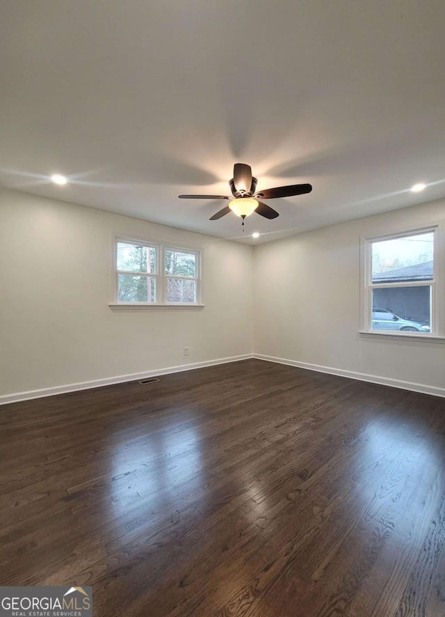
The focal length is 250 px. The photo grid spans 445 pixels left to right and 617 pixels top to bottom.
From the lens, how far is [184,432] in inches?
97.3

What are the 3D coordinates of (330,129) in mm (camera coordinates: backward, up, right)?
(-2121, 1507, 910)

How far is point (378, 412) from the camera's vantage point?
2951 millimetres

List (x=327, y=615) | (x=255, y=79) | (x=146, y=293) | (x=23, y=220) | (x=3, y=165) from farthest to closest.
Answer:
(x=146, y=293), (x=23, y=220), (x=3, y=165), (x=255, y=79), (x=327, y=615)

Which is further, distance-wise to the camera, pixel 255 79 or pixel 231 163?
pixel 231 163

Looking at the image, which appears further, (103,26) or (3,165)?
(3,165)

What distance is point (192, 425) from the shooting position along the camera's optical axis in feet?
8.59

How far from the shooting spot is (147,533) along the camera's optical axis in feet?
4.51

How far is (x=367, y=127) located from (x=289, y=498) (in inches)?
114

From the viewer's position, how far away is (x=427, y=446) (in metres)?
2.23

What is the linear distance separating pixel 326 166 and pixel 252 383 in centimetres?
311

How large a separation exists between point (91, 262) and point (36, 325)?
3.79 ft

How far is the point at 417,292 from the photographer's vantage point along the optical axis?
374 centimetres

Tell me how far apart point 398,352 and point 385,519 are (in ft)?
9.96

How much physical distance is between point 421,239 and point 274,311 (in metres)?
2.85

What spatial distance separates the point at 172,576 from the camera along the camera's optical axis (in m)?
1.15

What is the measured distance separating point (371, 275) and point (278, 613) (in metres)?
4.29

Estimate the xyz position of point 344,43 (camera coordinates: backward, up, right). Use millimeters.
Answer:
(-1463, 1536, 708)

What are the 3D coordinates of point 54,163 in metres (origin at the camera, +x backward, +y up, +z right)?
(-2.66, 1.52, -1.77)

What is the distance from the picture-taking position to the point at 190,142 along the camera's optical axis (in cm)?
229

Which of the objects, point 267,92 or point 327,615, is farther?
point 267,92

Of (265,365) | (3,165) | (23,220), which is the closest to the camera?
(3,165)

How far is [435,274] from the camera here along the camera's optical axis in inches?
140
